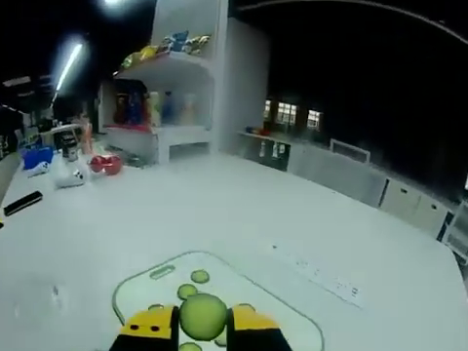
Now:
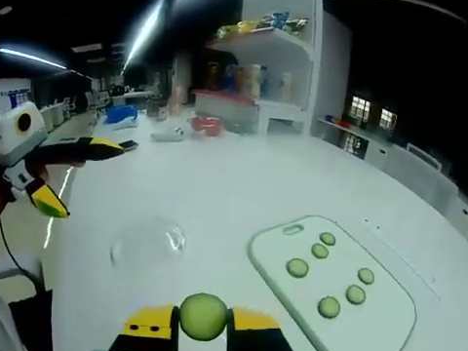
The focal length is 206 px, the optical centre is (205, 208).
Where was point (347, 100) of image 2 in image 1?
[273, 107]
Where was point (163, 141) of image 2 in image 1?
[66, 188]
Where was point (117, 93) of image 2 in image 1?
[45, 128]
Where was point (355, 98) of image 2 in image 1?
[281, 104]
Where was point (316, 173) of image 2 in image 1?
[210, 197]
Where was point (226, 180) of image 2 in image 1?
[109, 226]
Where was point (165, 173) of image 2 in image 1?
[58, 226]
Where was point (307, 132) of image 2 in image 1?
[215, 151]
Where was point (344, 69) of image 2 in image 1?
[264, 78]
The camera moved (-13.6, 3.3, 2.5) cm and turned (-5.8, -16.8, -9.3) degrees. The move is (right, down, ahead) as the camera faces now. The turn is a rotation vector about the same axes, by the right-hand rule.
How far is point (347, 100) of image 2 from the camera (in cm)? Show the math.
In image 1: (273, 107)
Lens distortion: too large to triangulate
Depth ~ 261.6 cm
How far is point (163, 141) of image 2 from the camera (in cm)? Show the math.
In image 1: (66, 188)
Lens distortion: too large to triangulate
Depth ~ 71.7 cm
